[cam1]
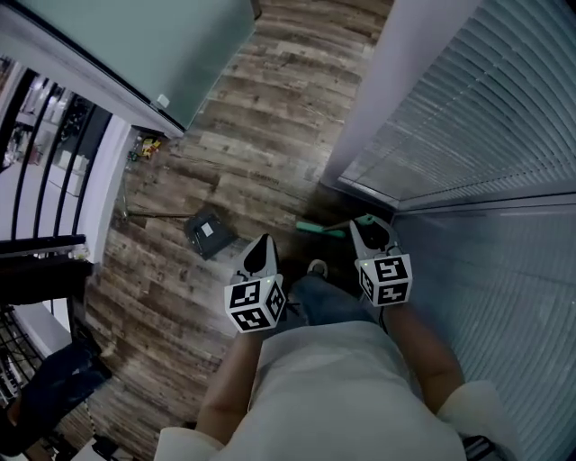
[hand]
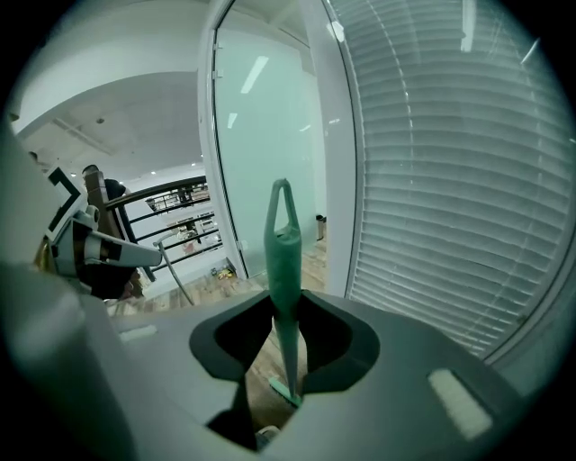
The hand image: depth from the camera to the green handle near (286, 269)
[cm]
8.1 centimetres

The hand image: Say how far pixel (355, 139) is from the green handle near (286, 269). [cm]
22.5 centimetres

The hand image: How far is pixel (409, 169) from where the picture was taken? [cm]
15.4 centimetres

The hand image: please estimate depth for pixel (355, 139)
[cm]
18.6 centimetres

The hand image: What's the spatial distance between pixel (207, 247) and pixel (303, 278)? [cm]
111.1 centimetres

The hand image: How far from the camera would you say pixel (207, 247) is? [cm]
140.8 centimetres

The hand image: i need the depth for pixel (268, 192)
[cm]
114.1 centimetres

